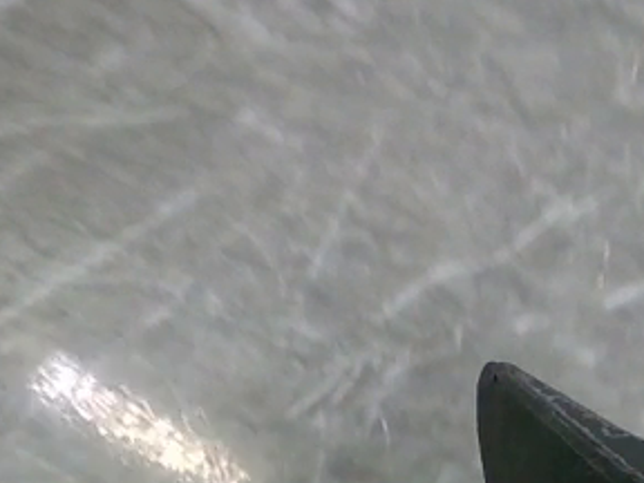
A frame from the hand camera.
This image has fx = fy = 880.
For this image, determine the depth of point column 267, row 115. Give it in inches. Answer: approximately 15.5 inches
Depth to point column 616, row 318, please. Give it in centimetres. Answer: approximately 39.1 centimetres
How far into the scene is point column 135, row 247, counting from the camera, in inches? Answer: approximately 14.2 inches
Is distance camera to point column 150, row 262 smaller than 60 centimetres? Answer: yes
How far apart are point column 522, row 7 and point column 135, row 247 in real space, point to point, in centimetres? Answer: approximately 22.7 centimetres
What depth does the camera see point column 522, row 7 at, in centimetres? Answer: approximately 44.3 centimetres
